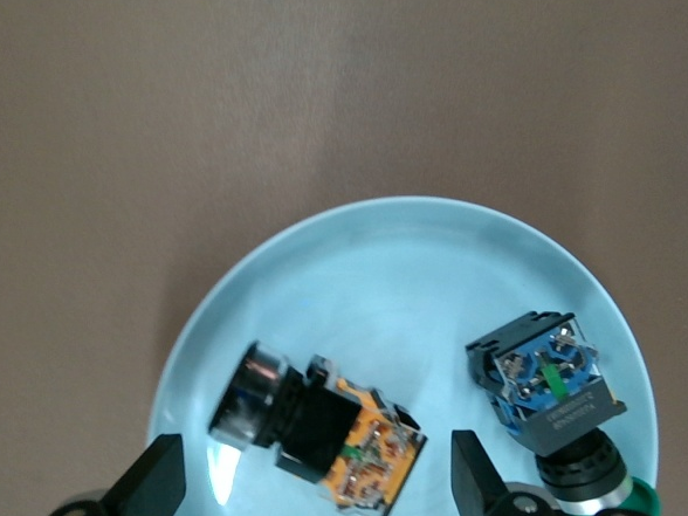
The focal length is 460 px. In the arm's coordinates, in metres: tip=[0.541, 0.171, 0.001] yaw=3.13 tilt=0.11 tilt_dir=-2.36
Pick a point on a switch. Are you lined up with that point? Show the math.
Switch: at (322, 434)
Spot straight below the gripper: (320, 442)
Error right in the image: about 0.001 m
Error up in the image: about 0.008 m
Image right, in the arm's axes = (cos(yaw), sin(yaw)) = (cos(3.13), sin(3.13)) = (-1.000, 0.012)
Image up, in the arm's axes = (-sin(yaw), cos(yaw)) = (-0.012, -1.000)
Move = error right * image right + error up * image up = 0.001 * (-1.000, 0.012) + 0.008 * (-0.012, -1.000) = (-0.001, -0.008) m
Target = tip + move = (0.541, 0.171) + (-0.001, -0.008) = (0.540, 0.163) m
Length of the move = sqrt((-0.001)^2 + (-0.008)^2) = 0.008 m
Lined up (within 0.02 m)? 0.008 < 0.02, so yes
